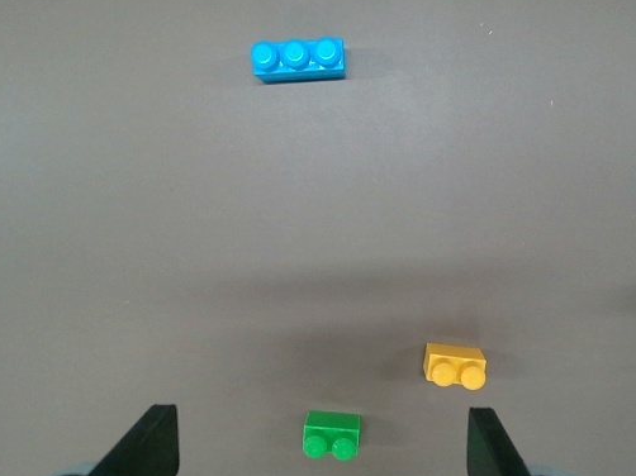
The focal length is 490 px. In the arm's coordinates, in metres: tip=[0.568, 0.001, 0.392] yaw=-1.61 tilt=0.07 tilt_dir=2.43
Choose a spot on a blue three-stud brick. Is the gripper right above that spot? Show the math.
Blue three-stud brick: at (299, 58)
Where the gripper would land: (362, 237)
Error right in the picture ≈ -0.057 m
Error up in the picture ≈ 0.186 m
Picture right, in the arm's axes = (cos(yaw), sin(yaw)) = (cos(-1.61), sin(-1.61)) = (-0.039, -0.999)
Picture up, in the arm's axes = (-sin(yaw), cos(yaw)) = (0.999, -0.039)
Move = error right * picture right + error up * picture up = -0.057 * (-0.039, -0.999) + 0.186 * (0.999, -0.039) = (0.188, 0.050) m
Target = tip + move = (0.568, 0.001) + (0.188, 0.050) = (0.756, 0.051) m
Length of the move = sqrt(0.188^2 + 0.050^2) = 0.195 m
Lined up (within 0.02 m)? 0.195 >= 0.02, so no
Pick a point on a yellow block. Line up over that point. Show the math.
Yellow block: at (454, 366)
Where the gripper would land: (362, 237)
Error right in the picture ≈ 0.097 m
Error up in the picture ≈ -0.135 m
Picture right, in the arm's axes = (cos(yaw), sin(yaw)) = (cos(-1.61), sin(-1.61)) = (-0.039, -0.999)
Picture up, in the arm's axes = (-sin(yaw), cos(yaw)) = (0.999, -0.039)
Move = error right * picture right + error up * picture up = 0.097 * (-0.039, -0.999) + (-0.135) * (0.999, -0.039) = (-0.139, -0.092) m
Target = tip + move = (0.568, 0.001) + (-0.139, -0.092) = (0.429, -0.091) m
Length of the move = sqrt((-0.139)^2 + (-0.092)^2) = 0.167 m
Lined up before moving (within 0.02 m)? 0.167 >= 0.02, so no
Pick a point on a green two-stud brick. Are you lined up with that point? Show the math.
Green two-stud brick: at (331, 434)
Where the gripper would land: (362, 237)
Error right in the picture ≈ -0.037 m
Error up in the picture ≈ -0.218 m
Picture right, in the arm's axes = (cos(yaw), sin(yaw)) = (cos(-1.61), sin(-1.61)) = (-0.039, -0.999)
Picture up, in the arm's axes = (-sin(yaw), cos(yaw)) = (0.999, -0.039)
Move = error right * picture right + error up * picture up = -0.037 * (-0.039, -0.999) + (-0.218) * (0.999, -0.039) = (-0.216, 0.045) m
Target = tip + move = (0.568, 0.001) + (-0.216, 0.045) = (0.352, 0.046) m
Length of the move = sqrt((-0.216)^2 + 0.045^2) = 0.221 m
Lined up (within 0.02 m)? 0.221 >= 0.02, so no
